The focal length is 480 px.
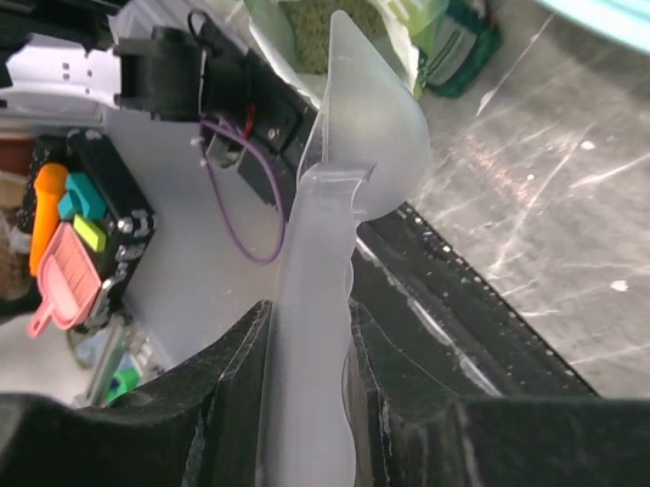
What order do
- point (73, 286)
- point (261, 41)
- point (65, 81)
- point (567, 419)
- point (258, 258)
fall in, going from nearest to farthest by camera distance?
point (567, 419)
point (261, 41)
point (65, 81)
point (258, 258)
point (73, 286)

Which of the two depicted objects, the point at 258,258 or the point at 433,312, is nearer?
the point at 433,312

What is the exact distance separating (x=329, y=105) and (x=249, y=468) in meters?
0.12

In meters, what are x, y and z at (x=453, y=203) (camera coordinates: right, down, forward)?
(0.115, -0.036, 0.425)

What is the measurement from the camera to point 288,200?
545 mm

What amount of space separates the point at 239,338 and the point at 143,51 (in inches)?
16.73

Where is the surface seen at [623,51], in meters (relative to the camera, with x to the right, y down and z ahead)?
(0.209, -0.134, 0.330)

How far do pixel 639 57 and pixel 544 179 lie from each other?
0.331ft

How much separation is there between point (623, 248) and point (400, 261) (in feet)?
0.62

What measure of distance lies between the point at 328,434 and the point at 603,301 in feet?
1.06

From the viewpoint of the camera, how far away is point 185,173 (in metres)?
0.66

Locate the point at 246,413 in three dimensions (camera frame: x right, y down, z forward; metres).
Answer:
(-0.015, 0.033, 0.093)

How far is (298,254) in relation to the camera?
139 millimetres

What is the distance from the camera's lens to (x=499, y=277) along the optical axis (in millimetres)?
407

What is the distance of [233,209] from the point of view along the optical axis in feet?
2.00

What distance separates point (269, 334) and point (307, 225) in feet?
0.12

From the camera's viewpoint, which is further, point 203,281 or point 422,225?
point 203,281

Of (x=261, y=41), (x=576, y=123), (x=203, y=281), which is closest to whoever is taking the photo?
(x=261, y=41)

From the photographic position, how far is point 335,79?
0.539 ft

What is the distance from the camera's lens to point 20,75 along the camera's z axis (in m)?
0.49

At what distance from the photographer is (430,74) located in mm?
372

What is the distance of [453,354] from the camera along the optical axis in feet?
1.44

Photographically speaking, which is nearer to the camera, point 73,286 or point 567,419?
point 567,419
